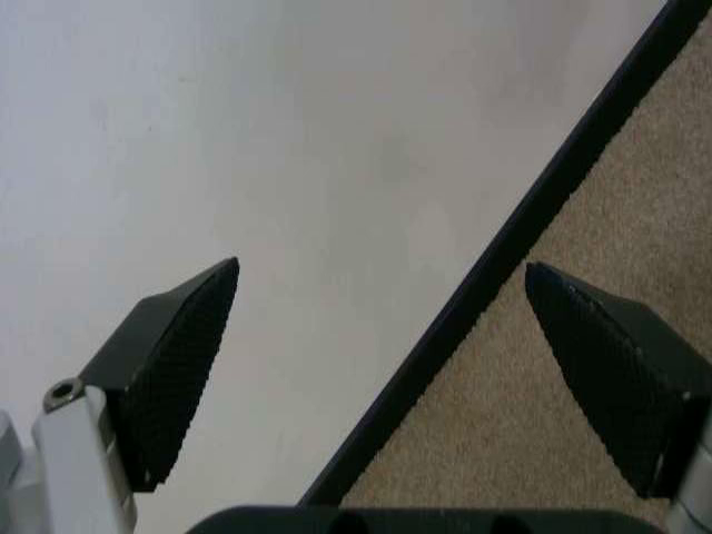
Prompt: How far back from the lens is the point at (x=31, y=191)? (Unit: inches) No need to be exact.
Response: 11 inches

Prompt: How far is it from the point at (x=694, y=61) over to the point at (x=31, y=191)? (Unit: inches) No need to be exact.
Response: 27 inches

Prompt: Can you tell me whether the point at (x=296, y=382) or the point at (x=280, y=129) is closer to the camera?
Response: the point at (x=280, y=129)

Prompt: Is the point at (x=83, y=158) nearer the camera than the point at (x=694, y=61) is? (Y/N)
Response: Y

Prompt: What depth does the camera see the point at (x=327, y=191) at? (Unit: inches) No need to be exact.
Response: 14 inches

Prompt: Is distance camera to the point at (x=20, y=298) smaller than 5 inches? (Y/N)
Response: N

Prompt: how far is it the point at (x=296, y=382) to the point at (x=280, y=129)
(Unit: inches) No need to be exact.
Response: 8 inches

